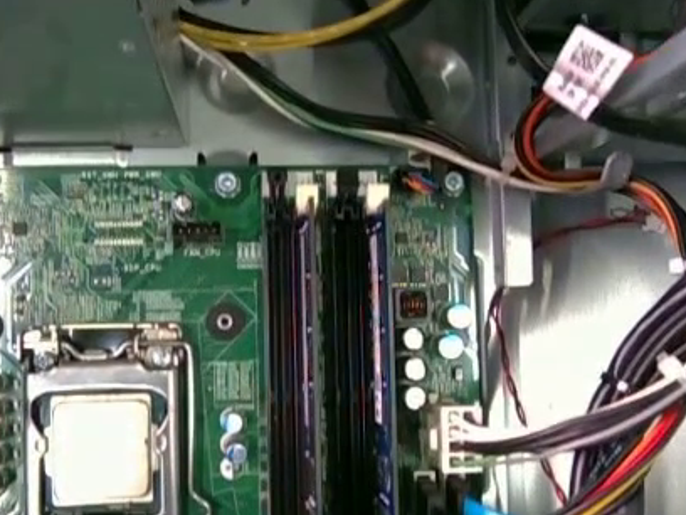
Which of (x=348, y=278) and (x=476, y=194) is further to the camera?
(x=476, y=194)

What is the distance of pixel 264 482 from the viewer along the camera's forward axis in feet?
0.663

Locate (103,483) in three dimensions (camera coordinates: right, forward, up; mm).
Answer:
(-72, 191, -68)

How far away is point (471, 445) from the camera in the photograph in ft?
0.599

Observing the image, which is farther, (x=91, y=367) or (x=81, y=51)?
(x=91, y=367)

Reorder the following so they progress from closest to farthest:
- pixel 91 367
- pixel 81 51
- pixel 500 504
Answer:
pixel 81 51 → pixel 91 367 → pixel 500 504

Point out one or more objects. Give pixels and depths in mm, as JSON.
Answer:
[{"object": "processor socket", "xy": [101, 455], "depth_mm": 191}, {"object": "green motherboard", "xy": [202, 268], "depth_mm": 209}]

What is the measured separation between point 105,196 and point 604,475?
16.3 centimetres

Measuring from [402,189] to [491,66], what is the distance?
0.186ft

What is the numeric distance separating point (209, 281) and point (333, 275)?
3.9cm

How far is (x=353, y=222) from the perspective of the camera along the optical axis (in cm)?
20.4

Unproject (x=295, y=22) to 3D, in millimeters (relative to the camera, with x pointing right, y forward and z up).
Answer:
(-17, 234, 80)

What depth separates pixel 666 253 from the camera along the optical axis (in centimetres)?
24.9

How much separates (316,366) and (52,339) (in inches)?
3.20

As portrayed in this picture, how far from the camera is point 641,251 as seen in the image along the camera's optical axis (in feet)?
0.811

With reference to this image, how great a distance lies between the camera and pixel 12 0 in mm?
125

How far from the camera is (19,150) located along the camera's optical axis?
20.9 cm

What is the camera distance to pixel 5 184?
0.667ft
